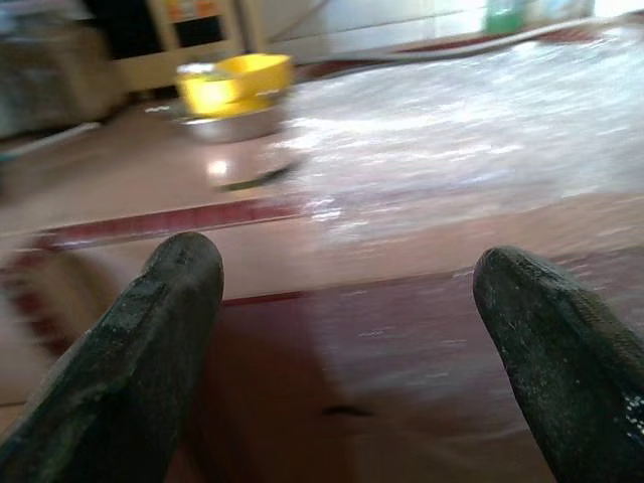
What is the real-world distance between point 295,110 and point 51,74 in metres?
0.348

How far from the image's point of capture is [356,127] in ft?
1.030

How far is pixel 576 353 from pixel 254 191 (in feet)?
0.845

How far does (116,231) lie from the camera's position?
0.291 m

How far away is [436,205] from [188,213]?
0.173 meters

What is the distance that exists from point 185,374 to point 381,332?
0.290 m

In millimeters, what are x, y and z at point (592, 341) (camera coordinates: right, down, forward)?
(41, 16, 62)

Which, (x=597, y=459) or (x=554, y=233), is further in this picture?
(x=554, y=233)

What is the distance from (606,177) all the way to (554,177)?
0.031 meters

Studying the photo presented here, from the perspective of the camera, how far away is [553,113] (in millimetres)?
290

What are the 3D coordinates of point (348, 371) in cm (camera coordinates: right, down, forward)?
(2.5, 13.0, 39.8)

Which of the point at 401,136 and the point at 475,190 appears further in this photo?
the point at 401,136

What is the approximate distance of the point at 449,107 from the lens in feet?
1.049

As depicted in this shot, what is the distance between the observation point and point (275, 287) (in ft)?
1.023

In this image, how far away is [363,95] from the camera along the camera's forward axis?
1.177ft

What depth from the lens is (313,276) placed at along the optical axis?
300 millimetres

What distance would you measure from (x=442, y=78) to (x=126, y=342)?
373 millimetres

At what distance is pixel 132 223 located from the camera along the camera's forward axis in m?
0.293

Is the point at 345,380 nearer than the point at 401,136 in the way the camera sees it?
No

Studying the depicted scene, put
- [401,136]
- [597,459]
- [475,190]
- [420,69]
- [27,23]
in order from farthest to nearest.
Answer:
[27,23] > [420,69] > [401,136] > [475,190] > [597,459]

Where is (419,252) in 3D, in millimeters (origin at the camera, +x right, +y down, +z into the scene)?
(67, 8, 283)

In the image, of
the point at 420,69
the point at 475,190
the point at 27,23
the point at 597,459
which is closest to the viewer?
the point at 597,459

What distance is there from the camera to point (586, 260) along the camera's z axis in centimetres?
29.4
